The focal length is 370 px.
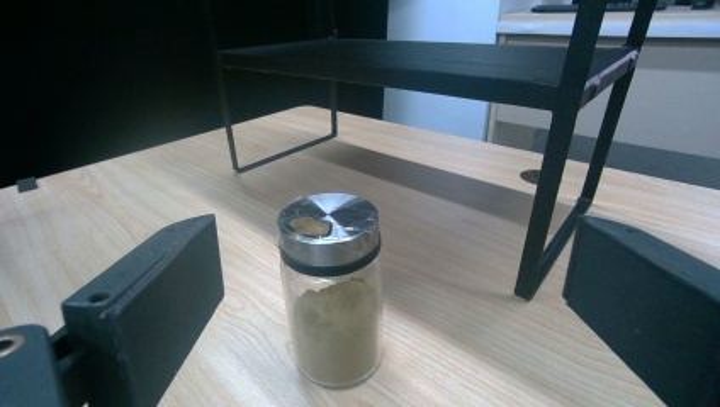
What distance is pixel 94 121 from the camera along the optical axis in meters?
0.974

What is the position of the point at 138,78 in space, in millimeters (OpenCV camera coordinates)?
(-612, -345, 1015)

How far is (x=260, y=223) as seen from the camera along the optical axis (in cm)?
52.3

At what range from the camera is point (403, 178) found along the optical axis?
0.638m

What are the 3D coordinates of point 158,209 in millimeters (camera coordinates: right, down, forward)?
(-311, 10, 569)

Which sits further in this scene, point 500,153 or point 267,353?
point 500,153

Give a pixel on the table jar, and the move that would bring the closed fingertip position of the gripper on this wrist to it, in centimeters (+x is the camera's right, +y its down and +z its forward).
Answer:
(328,284), offset (-2.9, 4.7, 13.3)

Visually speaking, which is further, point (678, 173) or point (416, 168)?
point (678, 173)

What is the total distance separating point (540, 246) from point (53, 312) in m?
0.488

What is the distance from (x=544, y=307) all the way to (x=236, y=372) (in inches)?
11.44

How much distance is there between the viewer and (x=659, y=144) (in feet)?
4.371

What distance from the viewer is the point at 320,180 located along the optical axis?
2.116 feet

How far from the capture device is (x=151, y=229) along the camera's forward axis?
515mm

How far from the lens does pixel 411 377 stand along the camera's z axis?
29.8 centimetres

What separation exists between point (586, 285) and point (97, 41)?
1.186 meters

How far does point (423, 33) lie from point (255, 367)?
176.7cm

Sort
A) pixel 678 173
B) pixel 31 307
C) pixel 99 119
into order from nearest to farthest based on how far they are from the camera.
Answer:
pixel 31 307
pixel 99 119
pixel 678 173

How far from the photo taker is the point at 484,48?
0.490m
